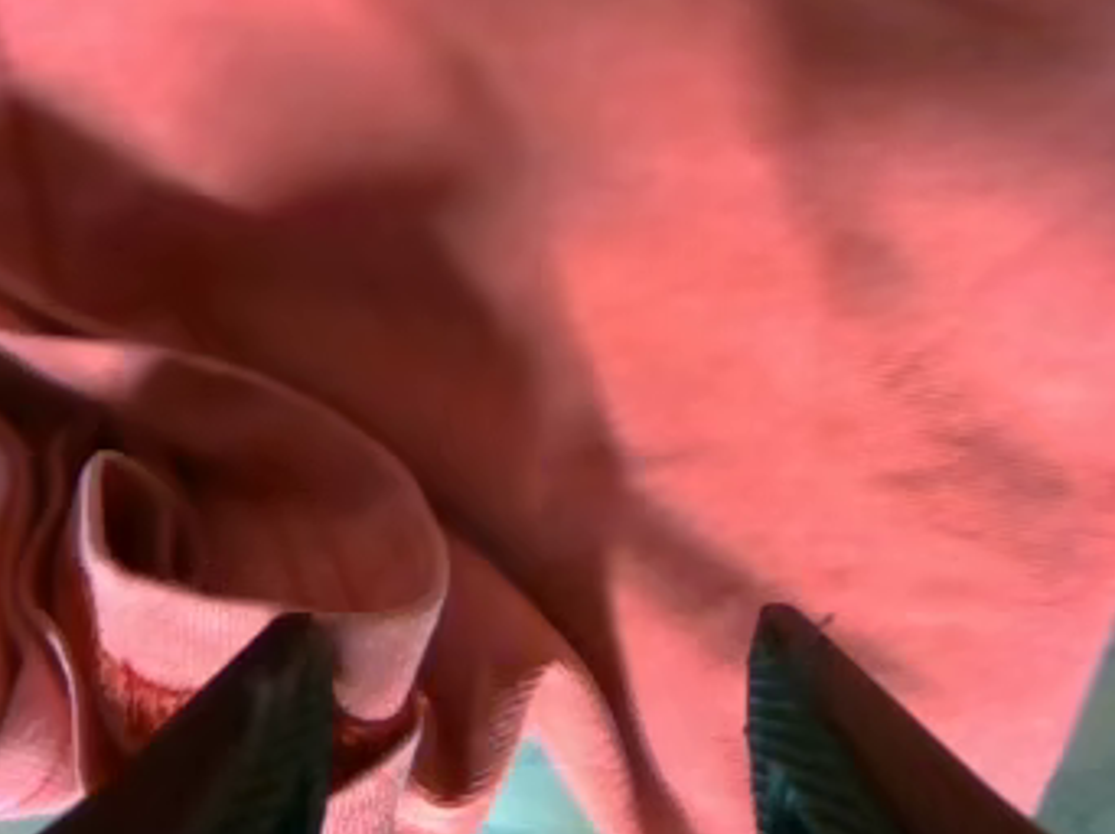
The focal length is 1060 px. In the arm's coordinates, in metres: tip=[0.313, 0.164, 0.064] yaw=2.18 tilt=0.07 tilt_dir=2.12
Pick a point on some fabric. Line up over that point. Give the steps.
Fabric: at (445, 184)
Spot straight below the gripper: (499, 358)
Gap right in the picture ~ -0.007 m
Gap up in the picture ~ 0.027 m
Picture right, in the arm's axes = (cos(yaw), sin(yaw)) = (cos(2.18), sin(2.18)) = (-0.572, 0.820)
Picture up, in the arm's axes = (-sin(yaw), cos(yaw)) = (-0.820, -0.572)
Move = gap right * picture right + gap up * picture up = -0.007 * (-0.572, 0.820) + 0.027 * (-0.820, -0.572) = (-0.018, -0.021) m
Goal = tip + move = (0.313, 0.164) + (-0.018, -0.021) = (0.295, 0.143) m
Distance to move = sqrt((-0.018)**2 + (-0.021)**2) = 0.028 m
Lined up to begin with (within 0.02 m)? 0.028 >= 0.02, so no
